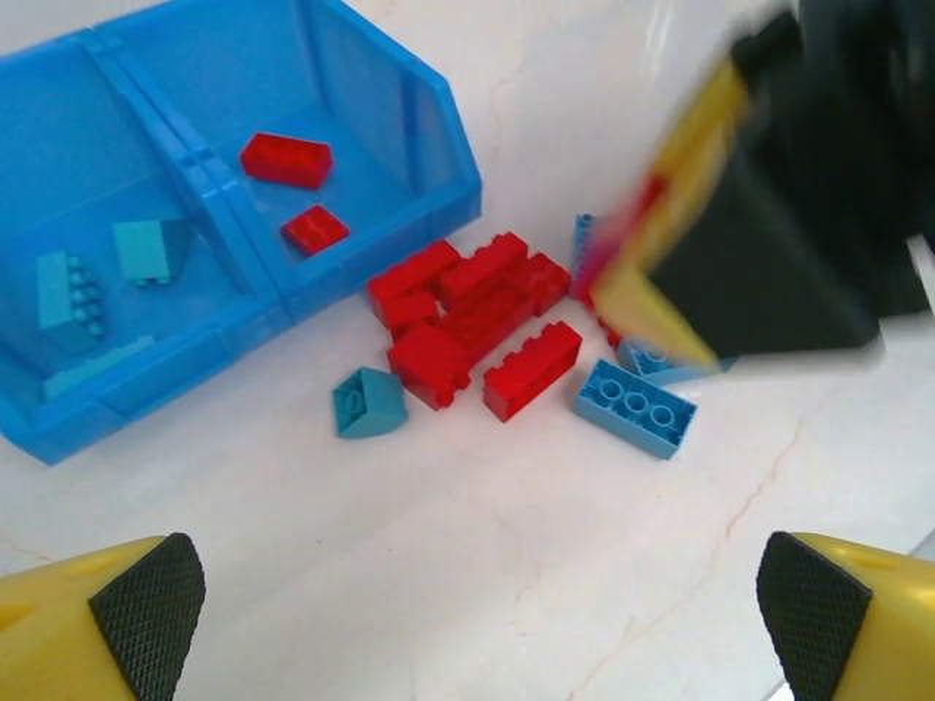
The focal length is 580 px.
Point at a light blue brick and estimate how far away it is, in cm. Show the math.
Location: (618, 400)
Opposite edges: (584, 384), (684, 435)
Size in the image = sqrt((684 - 584)^2 + (435 - 384)^2) = 112 px
Physical size ≈ 6.4 cm
Depth = focal length * physical size / size in the image = 580 * 6.4 / 112 = 33.1 cm
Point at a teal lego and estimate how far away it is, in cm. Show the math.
Location: (151, 247)
Opposite edges: (153, 220), (156, 282)
Size in the image = sqrt((156 - 153)^2 + (282 - 220)^2) = 62 px
Physical size ≈ 4.1 cm
Depth = focal length * physical size / size in the image = 580 * 4.1 / 62 = 38.4 cm
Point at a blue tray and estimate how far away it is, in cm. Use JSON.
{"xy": [102, 152], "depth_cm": 42.7}
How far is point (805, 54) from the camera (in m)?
0.113
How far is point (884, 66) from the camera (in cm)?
10.6
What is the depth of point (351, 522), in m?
0.319
